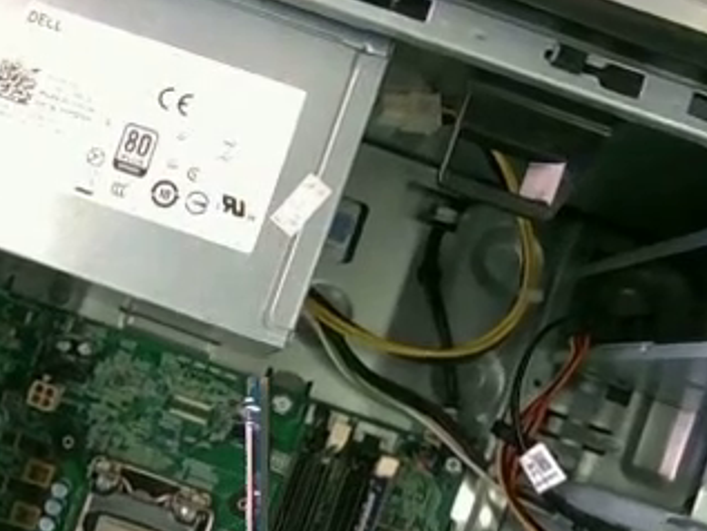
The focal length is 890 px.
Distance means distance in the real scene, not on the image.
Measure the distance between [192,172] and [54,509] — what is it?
17.9 cm

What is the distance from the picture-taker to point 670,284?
30.4 centimetres

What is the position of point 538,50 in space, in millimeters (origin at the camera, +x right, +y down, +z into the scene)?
(42, -50, 223)

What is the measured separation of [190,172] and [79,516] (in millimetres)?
182

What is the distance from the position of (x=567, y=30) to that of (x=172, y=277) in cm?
10.9

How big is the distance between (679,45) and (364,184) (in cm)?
17.5

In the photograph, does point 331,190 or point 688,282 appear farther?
point 688,282

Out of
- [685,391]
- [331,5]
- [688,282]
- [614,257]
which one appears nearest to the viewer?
[331,5]

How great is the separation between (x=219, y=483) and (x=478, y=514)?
106mm

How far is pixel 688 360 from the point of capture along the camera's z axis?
27.1 centimetres

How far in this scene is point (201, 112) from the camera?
21.9cm

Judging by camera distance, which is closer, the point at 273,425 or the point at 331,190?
the point at 331,190

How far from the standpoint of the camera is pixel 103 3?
0.718ft

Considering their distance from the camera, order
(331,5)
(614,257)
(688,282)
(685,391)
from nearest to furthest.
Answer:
(331,5), (688,282), (685,391), (614,257)

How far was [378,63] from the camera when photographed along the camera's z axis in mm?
227

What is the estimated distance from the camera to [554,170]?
23.3cm

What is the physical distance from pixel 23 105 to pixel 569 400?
0.25 metres

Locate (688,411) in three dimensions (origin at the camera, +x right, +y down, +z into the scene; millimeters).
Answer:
(134, 60, 379)

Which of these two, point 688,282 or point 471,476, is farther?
point 471,476

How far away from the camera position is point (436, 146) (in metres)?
0.35

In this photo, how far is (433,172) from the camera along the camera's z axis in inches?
15.09

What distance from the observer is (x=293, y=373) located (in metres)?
0.36

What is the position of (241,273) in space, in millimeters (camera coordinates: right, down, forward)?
(-27, 2, 216)
